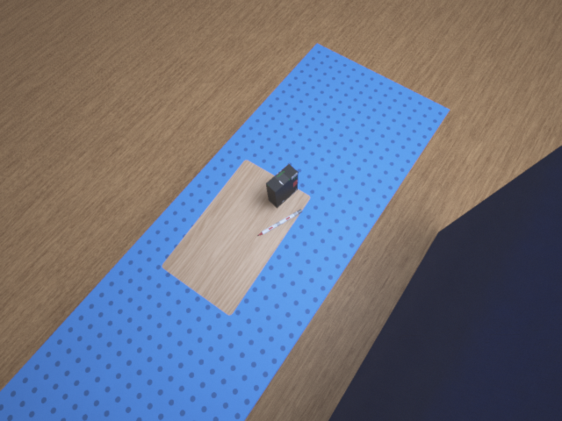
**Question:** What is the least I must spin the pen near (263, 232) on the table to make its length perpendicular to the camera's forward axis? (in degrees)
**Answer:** Around 31 deg.

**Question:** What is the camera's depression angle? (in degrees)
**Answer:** Around 69 deg.

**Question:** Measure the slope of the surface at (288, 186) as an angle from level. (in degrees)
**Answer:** Around 89 deg.

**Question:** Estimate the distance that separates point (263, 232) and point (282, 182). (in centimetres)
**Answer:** Around 15 cm.

